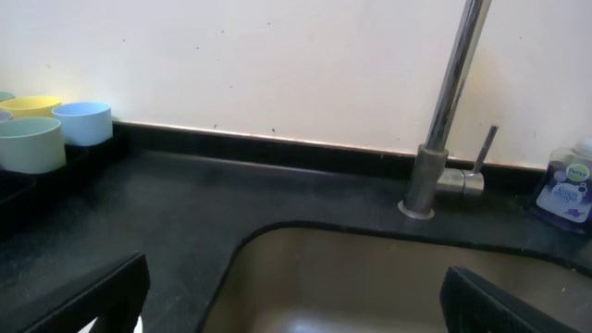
(1) Given the gripper's current pointing direction, how far ahead of the fingertips is the faucet at x=444, y=120?
Solution: Depth-wise, along the approach, the faucet at x=444, y=120 lies in front of the fingers by 28 cm.
(2) Give the horizontal offset in the image from the fingertips to the faucet at x=444, y=120.
Solution: Measured left/right from the fingertips, the faucet at x=444, y=120 sits 17 cm to the right.
